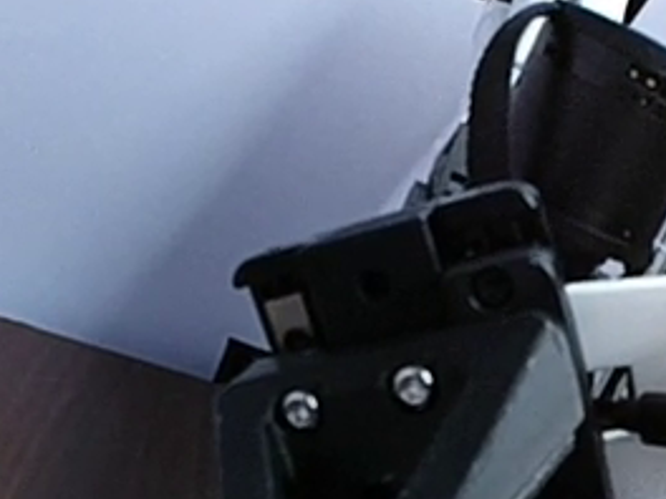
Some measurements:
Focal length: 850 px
Q: In this picture, how far from the camera is the surface at (59, 449), in cm? Digits only.
A: 47.0
Q: depth of the surface at (324, 326)
(in cm) Digits only.
A: 16.4
Q: Which of the surface at (427, 149) and the surface at (649, 51) is at the greater distance from the camera?
A: surface at (427, 149)
Q: Need depth of the surface at (273, 457) from the camera. (in cm) Digits only.
A: 13.9
Q: Can you estimate how far the surface at (427, 149) is from the surface at (273, 457), in cm? Digits only.
A: 53.8
Q: Checking: how far is the surface at (384, 21) from my camera right now, in cm? Digits only.
A: 62.4
Q: I need to know: is the surface at (306, 210) over 110 centimetres from the camera? Reply YES or NO.
A: NO
